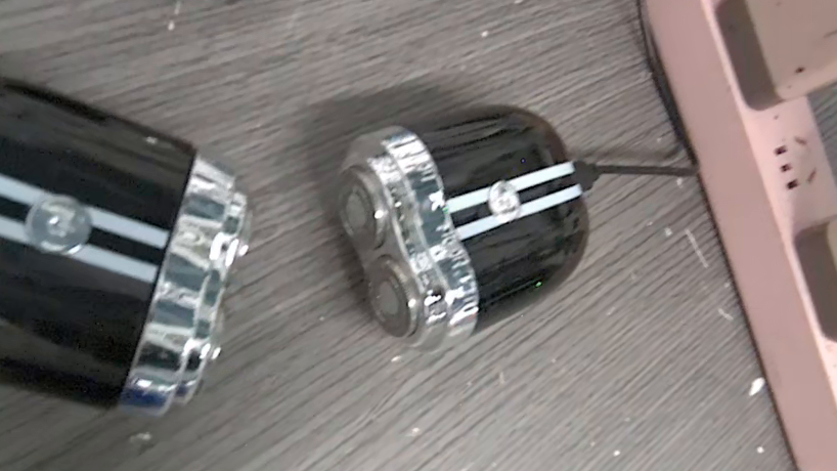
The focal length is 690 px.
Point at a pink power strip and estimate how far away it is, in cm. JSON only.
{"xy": [764, 171], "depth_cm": 25.0}
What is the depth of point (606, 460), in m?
0.226
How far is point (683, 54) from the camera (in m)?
0.262
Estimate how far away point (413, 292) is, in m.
0.170
